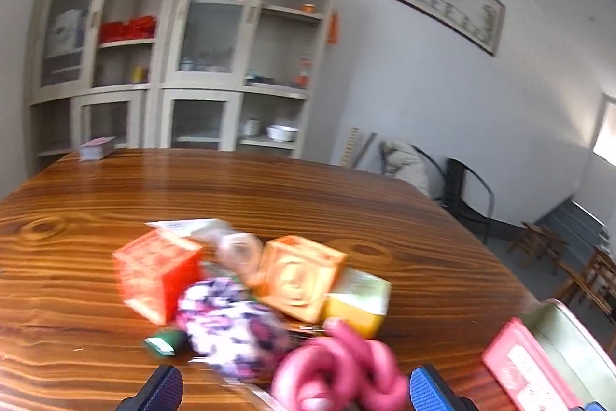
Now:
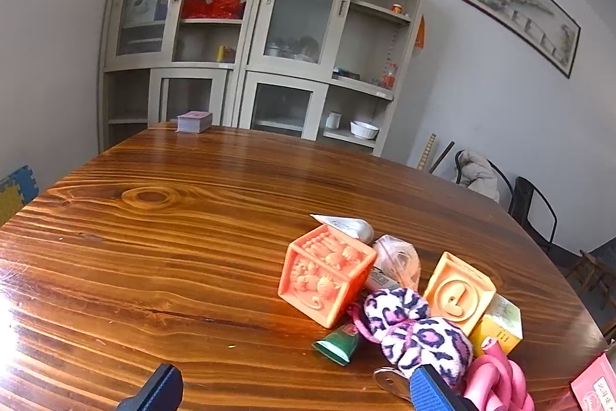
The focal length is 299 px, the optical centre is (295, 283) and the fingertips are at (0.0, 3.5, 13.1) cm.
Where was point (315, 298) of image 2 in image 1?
[147, 298]
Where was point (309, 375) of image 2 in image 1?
[139, 370]
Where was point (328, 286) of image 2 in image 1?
[150, 285]
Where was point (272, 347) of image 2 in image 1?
[111, 347]
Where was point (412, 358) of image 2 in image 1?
[210, 345]
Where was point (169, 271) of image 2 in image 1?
[44, 291]
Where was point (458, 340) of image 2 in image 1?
[257, 323]
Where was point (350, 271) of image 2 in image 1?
[164, 268]
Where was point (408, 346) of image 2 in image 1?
[206, 334]
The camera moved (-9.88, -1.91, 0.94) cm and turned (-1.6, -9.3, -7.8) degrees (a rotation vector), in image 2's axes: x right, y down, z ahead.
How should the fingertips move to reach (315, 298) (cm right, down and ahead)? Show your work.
In image 1: (147, 298)
Lens distortion: too large to triangulate
Depth: about 22.6 cm
Right of the camera = (x - centre x) * depth / focal length = (315 - 295) * 22.6 / 299 = 1.5 cm
Down from the camera = (y - centre y) * depth / focal length = (298 - 283) * 22.6 / 299 = 1.1 cm
Offset = (right, down, depth) - fingertips = (1.5, 1.1, 22.6) - (0.0, 3.5, 13.1) = (1.5, -2.4, 9.5) cm
Would closing now pinch that exact spot? no
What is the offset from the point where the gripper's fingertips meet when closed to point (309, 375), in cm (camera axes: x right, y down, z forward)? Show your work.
In image 1: (139, 370)
Lens distortion: too large to triangulate
Depth: about 19.8 cm
Right of the camera: about 1.0 cm
Down from the camera: about 6.3 cm
Offset = (right, down, depth) - fingertips = (1.0, 6.3, 19.8) - (0.0, 3.5, 13.1) = (1.0, 2.8, 6.7) cm
Would closing now pinch that exact spot? no
